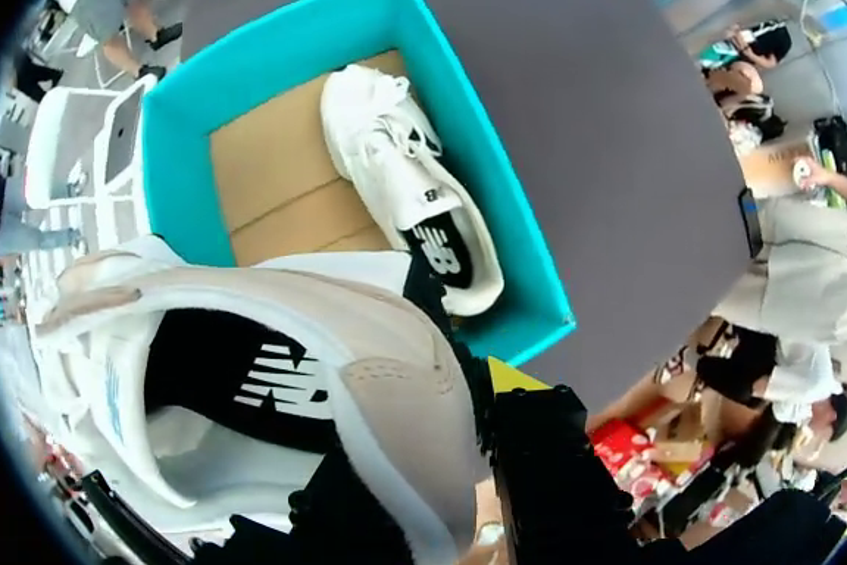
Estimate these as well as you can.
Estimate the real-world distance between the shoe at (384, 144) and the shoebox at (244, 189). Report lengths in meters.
0.199m
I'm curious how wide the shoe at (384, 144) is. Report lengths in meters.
0.073m
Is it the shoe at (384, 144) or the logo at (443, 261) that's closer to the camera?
the shoe
